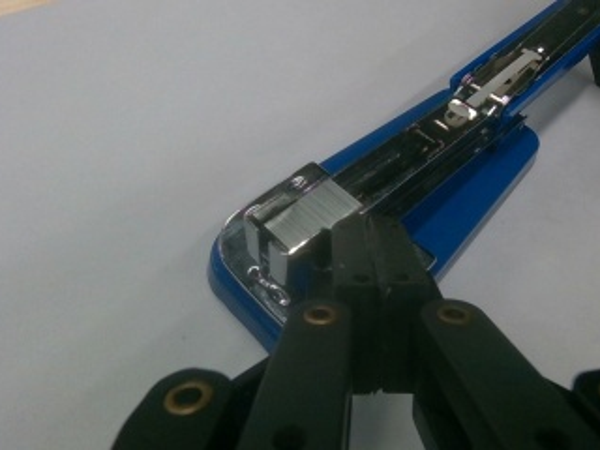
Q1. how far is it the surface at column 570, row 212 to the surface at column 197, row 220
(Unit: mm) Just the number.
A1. 138

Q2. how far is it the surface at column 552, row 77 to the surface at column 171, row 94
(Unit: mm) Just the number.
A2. 157

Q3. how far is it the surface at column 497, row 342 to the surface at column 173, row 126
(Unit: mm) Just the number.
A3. 147

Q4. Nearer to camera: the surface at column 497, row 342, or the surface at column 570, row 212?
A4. surface at column 497, row 342

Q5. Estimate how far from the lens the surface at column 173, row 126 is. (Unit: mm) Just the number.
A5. 168

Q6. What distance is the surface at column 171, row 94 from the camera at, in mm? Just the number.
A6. 180

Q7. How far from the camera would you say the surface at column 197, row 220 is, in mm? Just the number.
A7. 142

